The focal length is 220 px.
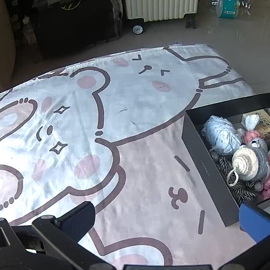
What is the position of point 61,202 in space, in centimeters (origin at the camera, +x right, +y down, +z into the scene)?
(-12.0, 10.5, 33.4)

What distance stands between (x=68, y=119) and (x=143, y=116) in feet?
0.503

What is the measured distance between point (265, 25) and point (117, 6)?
87.3 centimetres

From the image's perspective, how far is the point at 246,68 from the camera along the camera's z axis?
78.8 centimetres

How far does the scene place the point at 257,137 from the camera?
0.313 meters

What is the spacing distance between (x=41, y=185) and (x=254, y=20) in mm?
1381

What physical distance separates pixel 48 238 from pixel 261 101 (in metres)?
0.411

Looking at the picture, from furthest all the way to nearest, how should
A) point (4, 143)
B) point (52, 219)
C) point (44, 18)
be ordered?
point (44, 18), point (4, 143), point (52, 219)

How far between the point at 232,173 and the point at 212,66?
340 mm

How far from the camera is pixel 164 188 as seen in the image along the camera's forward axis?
0.332 m

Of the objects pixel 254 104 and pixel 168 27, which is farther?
pixel 168 27

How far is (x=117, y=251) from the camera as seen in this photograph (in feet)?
0.921

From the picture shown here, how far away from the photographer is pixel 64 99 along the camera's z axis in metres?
0.488

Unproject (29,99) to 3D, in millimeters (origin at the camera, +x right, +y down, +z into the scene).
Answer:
(-262, -90, 503)

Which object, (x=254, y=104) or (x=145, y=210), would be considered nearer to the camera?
(x=145, y=210)

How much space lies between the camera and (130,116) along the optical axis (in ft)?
1.413

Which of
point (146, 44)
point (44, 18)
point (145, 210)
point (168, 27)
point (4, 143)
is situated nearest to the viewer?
point (145, 210)

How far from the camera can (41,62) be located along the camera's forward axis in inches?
35.93

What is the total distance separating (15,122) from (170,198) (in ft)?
1.259

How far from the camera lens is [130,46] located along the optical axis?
926 mm

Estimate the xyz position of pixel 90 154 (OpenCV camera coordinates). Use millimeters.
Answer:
(-77, 33, 385)

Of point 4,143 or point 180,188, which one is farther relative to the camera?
point 4,143

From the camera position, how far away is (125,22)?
3.344ft
